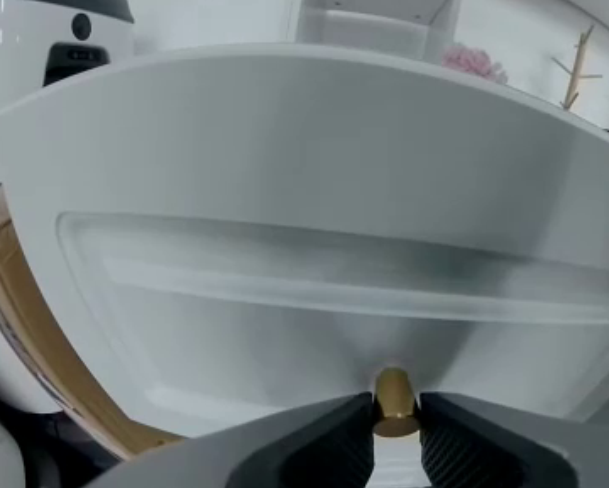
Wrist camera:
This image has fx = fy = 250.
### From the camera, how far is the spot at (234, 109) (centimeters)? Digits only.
8.0

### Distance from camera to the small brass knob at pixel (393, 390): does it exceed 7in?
No.

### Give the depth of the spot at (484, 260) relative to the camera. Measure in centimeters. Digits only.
7.9

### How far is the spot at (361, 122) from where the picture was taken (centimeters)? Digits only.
7.4

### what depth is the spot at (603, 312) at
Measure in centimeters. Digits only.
6.6

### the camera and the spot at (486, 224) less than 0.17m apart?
Yes.

